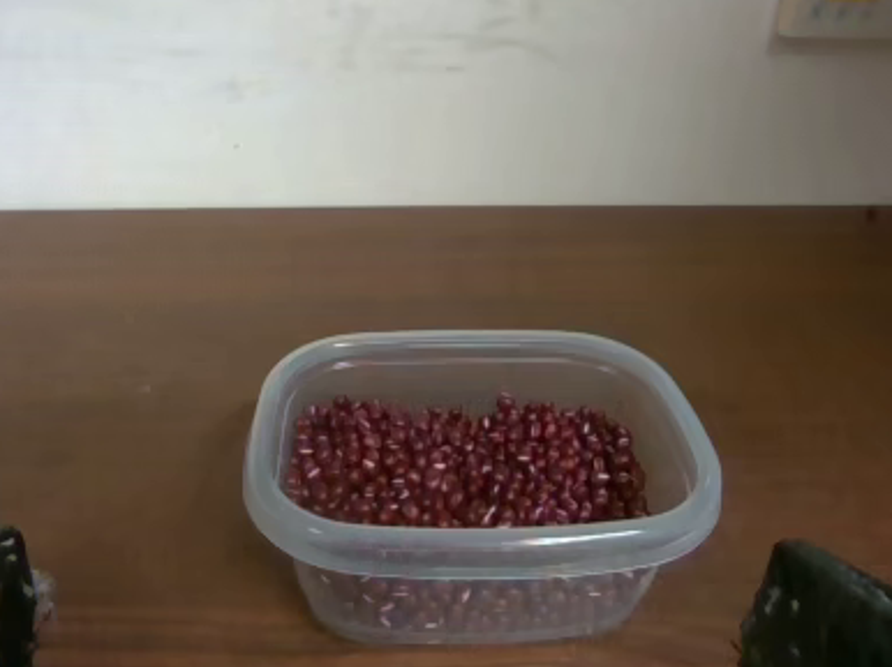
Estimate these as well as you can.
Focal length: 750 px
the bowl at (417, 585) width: 153 mm
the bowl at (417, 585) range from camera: 245 mm
